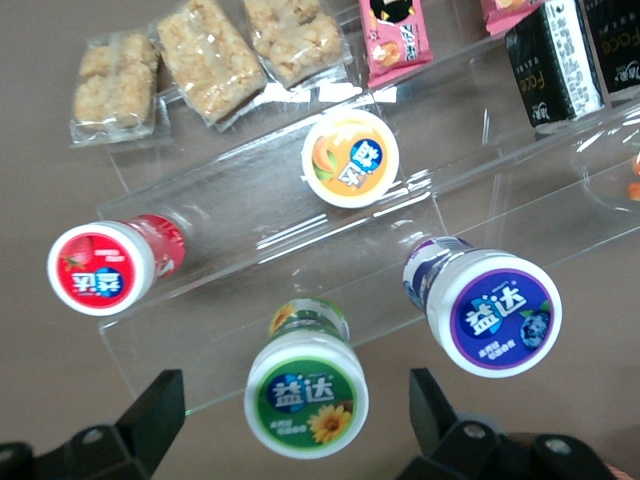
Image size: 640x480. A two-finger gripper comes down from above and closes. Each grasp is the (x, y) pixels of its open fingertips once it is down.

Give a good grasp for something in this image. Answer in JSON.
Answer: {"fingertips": [[234, 367], [382, 374]]}

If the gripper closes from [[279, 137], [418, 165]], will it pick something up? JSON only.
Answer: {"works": true}

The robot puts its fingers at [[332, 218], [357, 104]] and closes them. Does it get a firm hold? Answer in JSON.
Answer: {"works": true}

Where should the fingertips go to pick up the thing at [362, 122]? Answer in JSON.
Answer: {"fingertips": [[306, 116], [386, 206]]}

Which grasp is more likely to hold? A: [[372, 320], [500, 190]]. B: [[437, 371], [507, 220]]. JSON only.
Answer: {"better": "B", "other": "slips"}

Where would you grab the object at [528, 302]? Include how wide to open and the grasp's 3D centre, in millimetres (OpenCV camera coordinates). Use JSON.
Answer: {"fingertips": [[426, 358], [520, 237]], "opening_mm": 77, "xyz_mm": [75, 29, 193]}

